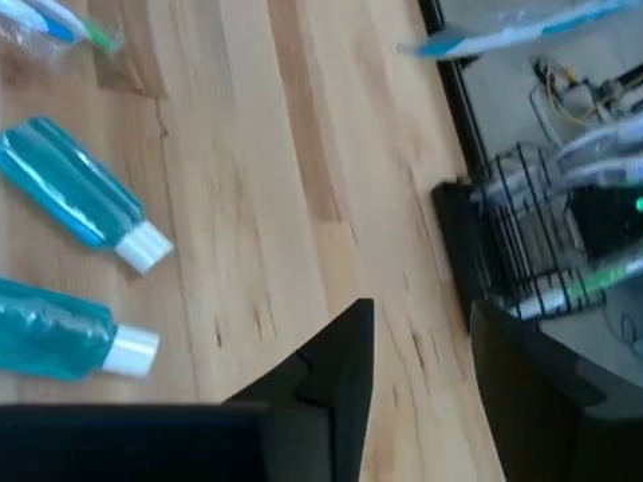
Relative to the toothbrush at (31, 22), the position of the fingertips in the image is lower.
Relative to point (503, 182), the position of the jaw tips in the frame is lower.
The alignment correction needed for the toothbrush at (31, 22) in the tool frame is 20.2 centimetres to the left and 8.5 centimetres up.
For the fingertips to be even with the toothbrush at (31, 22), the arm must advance 16.7 centimetres.
